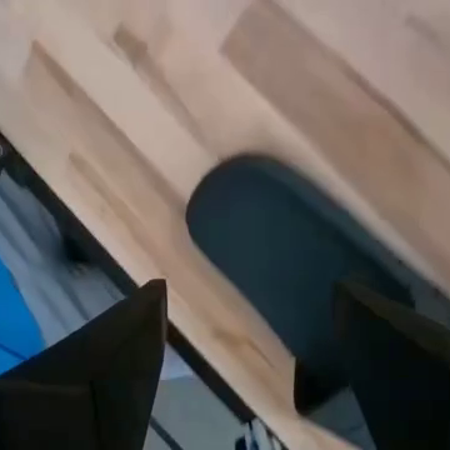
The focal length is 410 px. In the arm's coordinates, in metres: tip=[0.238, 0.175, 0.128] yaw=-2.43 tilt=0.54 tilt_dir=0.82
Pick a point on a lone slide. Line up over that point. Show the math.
Lone slide: at (296, 251)
Going straight down, the gripper lands at: (371, 168)
Gap right in the picture ≈ -0.034 m
Gap up in the picture ≈ -0.055 m
Picture right, in the arm's axes = (cos(yaw), sin(yaw)) = (cos(-2.43), sin(-2.43)) = (-0.757, -0.653)
Picture up, in the arm's axes = (-sin(yaw), cos(yaw)) = (0.653, -0.757)
Move = gap right × picture right + gap up × picture up = -0.034 × (-0.757, -0.653) + (-0.055) × (0.653, -0.757) = (-0.010, 0.064) m
Target = tip + move = (0.238, 0.175) + (-0.010, 0.064) = (0.228, 0.239) m
Length of the move = √((-0.010)² + 0.064²) = 0.065 m
Lined up before the move (within 0.02 m)? 0.065 ≥ 0.02, so no
